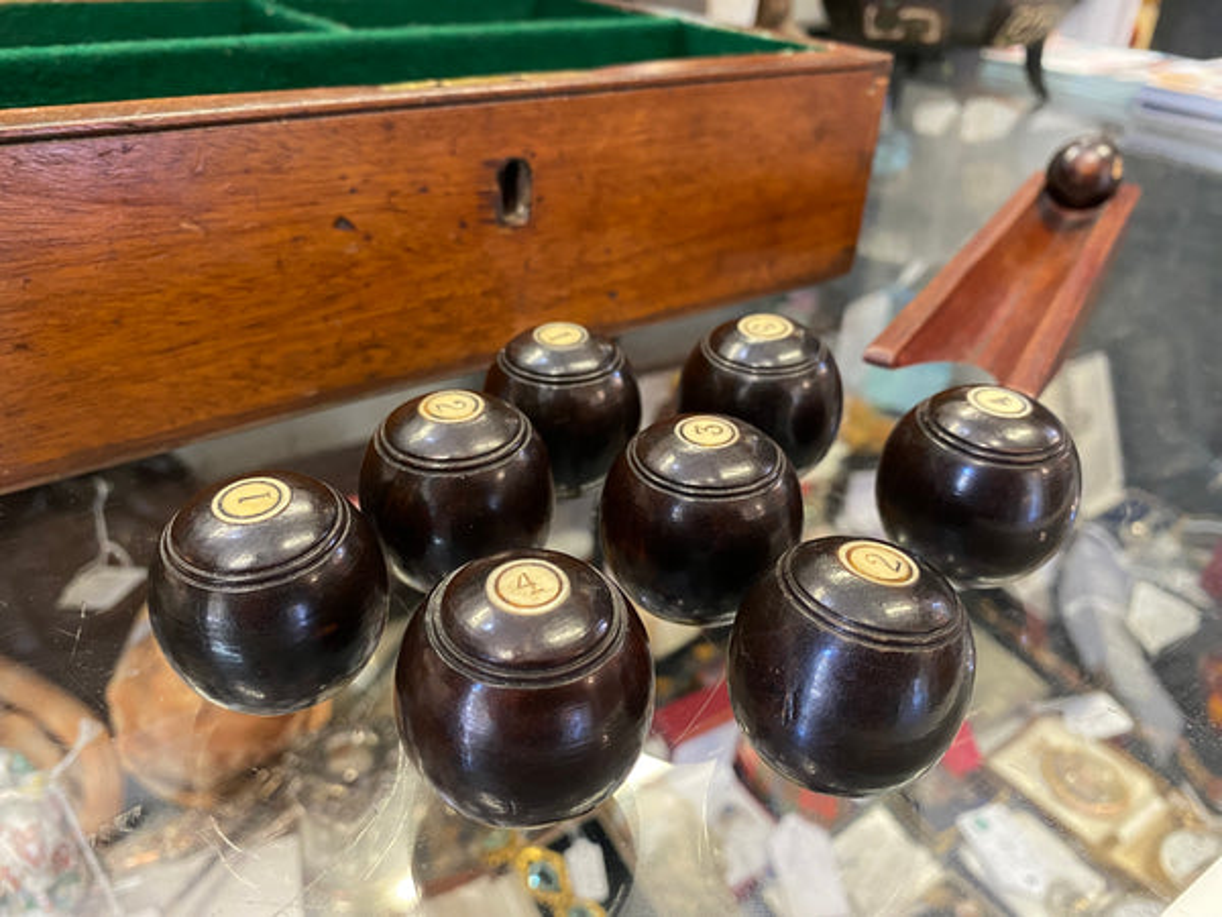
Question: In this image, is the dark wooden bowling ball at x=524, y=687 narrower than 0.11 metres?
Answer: yes

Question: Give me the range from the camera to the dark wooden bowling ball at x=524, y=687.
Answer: I'd estimate 29.5 centimetres.

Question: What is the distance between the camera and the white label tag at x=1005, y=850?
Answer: Estimated at 33.8 centimetres.

